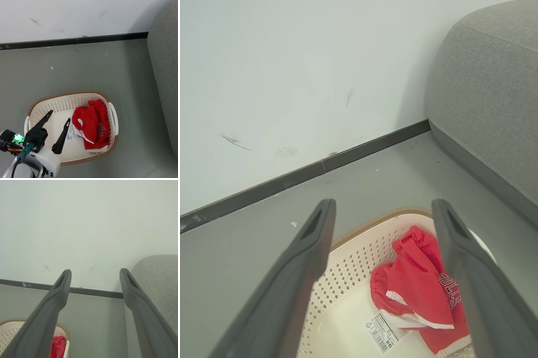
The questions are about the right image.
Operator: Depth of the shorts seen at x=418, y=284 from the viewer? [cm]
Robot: 34.9 centimetres
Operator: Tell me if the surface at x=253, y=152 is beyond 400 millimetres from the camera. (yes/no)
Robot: yes
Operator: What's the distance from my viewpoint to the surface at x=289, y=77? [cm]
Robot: 48.4 centimetres
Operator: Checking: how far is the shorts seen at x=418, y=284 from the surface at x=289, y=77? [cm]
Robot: 43.5 centimetres
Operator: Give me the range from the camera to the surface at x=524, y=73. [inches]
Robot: 14.0 inches
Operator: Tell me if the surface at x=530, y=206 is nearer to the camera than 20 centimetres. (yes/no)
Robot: no
